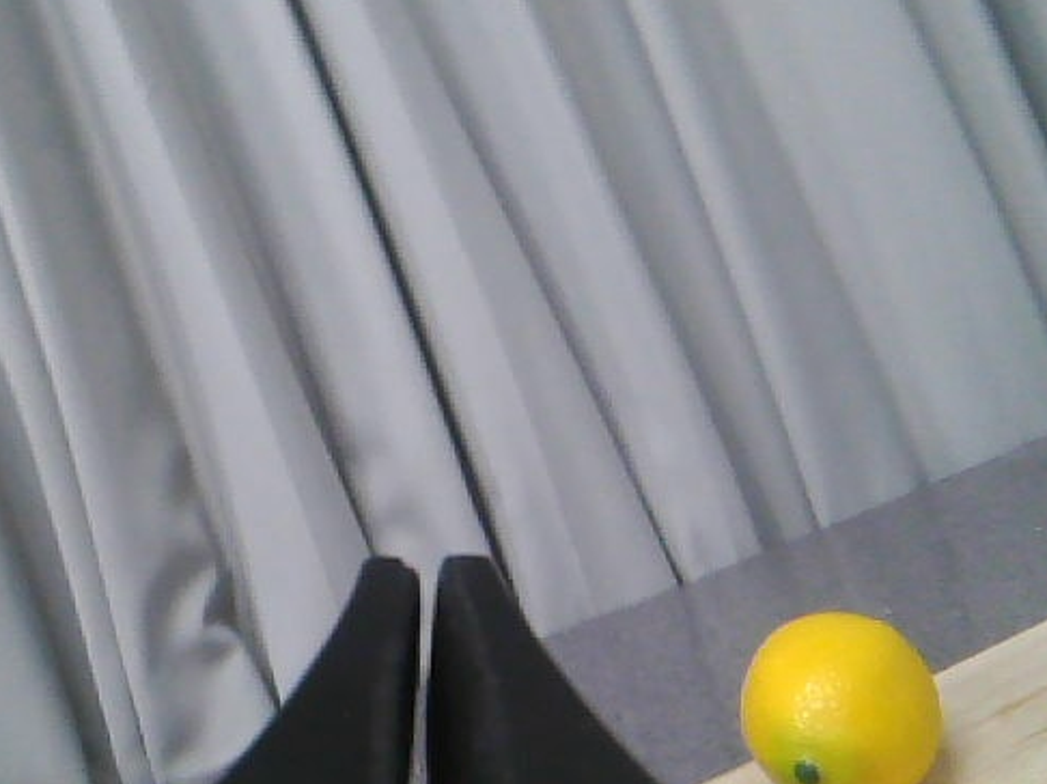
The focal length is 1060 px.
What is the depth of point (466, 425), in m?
0.77
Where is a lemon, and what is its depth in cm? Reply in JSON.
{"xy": [841, 694], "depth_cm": 36.0}
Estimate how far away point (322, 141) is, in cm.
75.2
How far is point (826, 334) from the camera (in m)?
0.82
